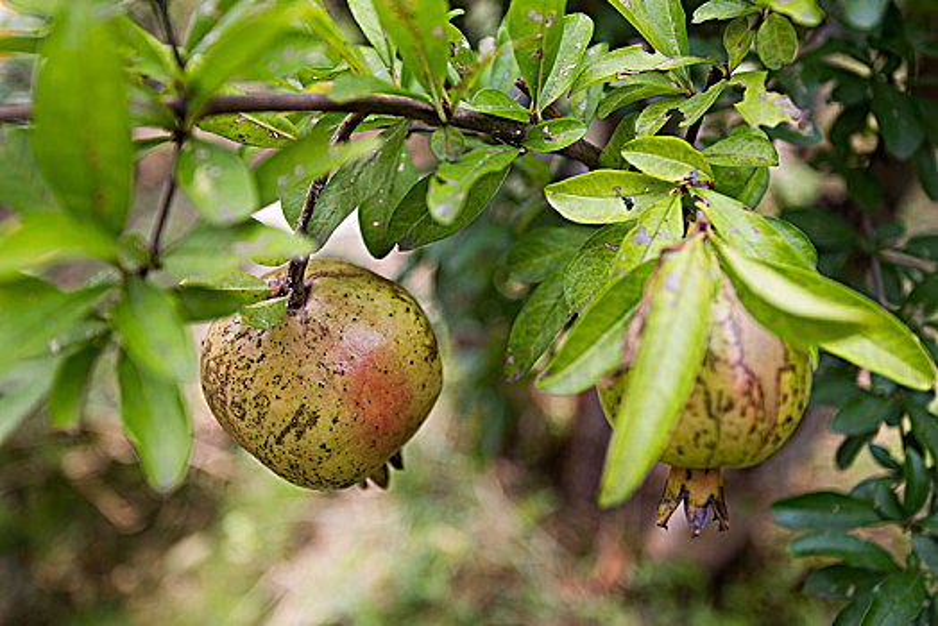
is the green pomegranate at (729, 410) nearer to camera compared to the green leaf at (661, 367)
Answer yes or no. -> No.
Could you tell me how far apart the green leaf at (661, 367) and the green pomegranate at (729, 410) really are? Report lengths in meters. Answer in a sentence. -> The distance separating the green leaf at (661, 367) and the green pomegranate at (729, 410) is roughly 0.051 m.
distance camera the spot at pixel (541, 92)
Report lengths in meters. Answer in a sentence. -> The spot at pixel (541, 92) lies at roughly 0.316 m from the camera.
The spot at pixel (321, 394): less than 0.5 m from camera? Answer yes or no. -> Yes.
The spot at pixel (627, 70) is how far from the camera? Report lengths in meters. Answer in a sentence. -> The camera sees the spot at pixel (627, 70) at a depth of 0.311 m.
